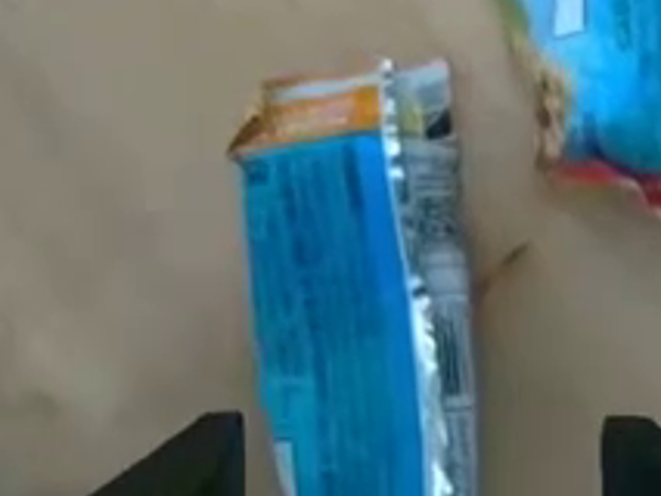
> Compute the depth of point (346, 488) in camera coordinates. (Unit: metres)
~0.156 m.
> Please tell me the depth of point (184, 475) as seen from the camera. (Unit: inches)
~3.4 in.
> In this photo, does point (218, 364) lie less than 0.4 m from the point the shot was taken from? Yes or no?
Yes.
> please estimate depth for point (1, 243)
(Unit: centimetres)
~18.6 cm.
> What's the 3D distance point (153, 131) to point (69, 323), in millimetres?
~39 mm.
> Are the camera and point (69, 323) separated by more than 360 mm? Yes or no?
No.
